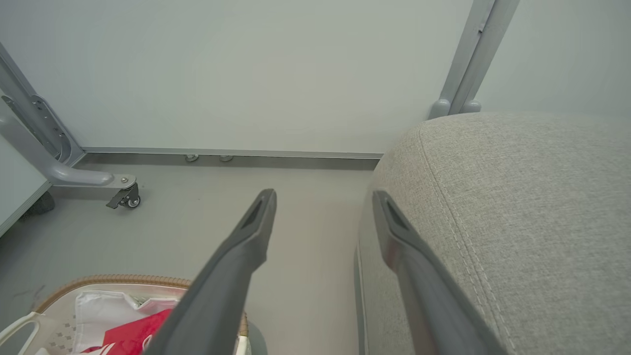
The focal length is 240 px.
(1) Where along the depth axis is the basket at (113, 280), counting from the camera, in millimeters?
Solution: 332 mm
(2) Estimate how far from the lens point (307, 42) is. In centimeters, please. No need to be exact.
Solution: 47 cm
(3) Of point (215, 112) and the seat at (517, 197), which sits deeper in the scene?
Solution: point (215, 112)
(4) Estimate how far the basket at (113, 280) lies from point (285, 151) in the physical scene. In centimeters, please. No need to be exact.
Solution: 44 cm
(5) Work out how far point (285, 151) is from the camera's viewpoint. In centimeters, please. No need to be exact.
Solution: 66 cm
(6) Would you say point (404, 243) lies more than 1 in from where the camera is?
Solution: yes
